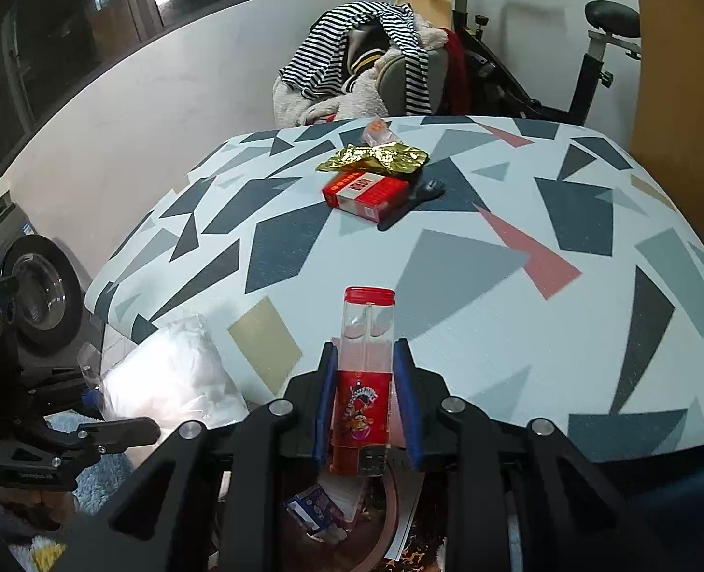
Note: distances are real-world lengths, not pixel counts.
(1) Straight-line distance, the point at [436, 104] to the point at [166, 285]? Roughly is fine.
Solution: about 35 in
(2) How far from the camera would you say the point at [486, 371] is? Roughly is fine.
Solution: about 7 in
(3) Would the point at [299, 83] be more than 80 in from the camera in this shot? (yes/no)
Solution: no
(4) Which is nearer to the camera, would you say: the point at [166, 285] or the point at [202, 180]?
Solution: the point at [166, 285]
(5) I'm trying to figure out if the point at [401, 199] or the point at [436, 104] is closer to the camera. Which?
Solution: the point at [401, 199]
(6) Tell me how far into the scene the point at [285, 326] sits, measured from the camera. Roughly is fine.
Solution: about 10 in
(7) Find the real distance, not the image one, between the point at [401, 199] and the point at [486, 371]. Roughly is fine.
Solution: about 8 in
